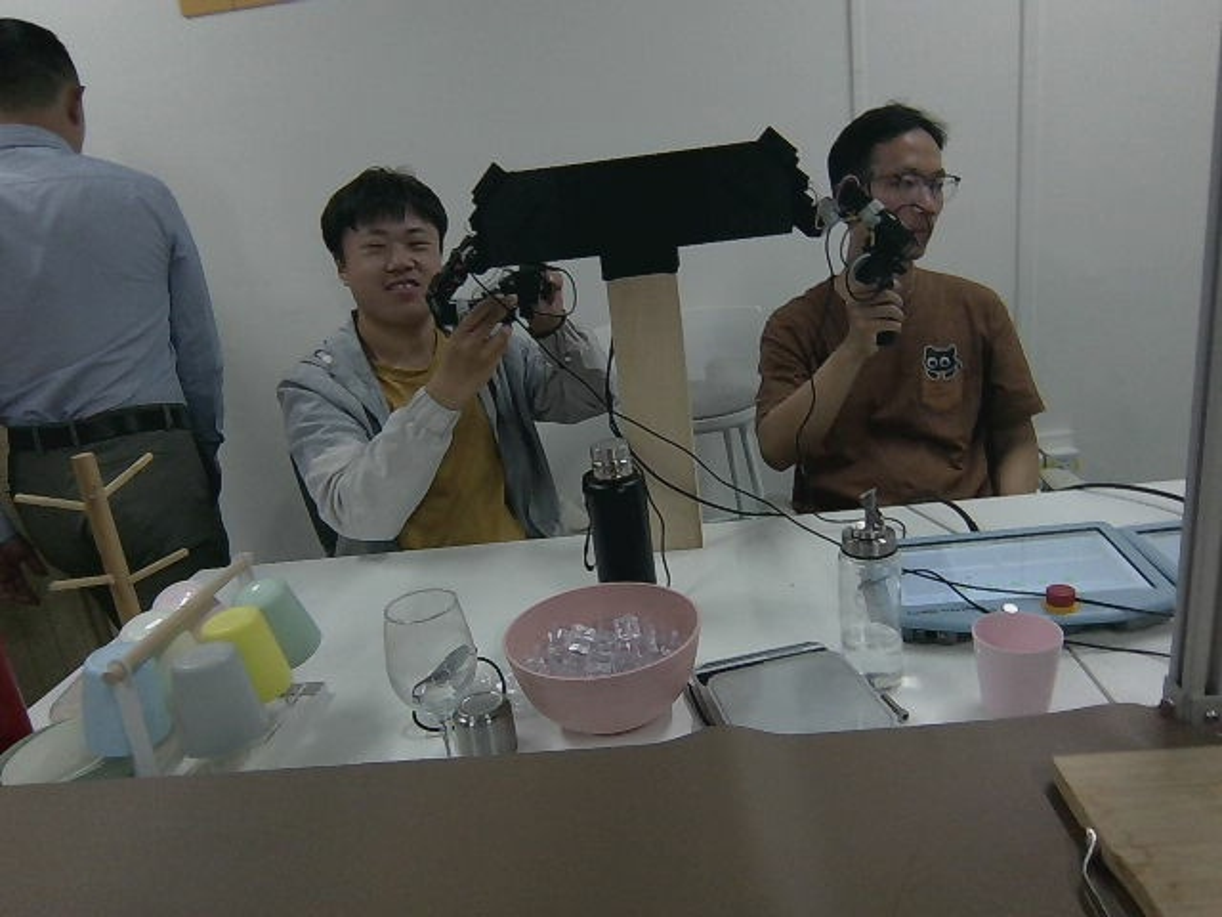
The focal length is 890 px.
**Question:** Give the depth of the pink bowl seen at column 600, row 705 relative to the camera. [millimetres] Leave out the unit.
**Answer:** 791

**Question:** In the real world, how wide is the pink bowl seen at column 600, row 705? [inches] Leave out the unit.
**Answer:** 7.3

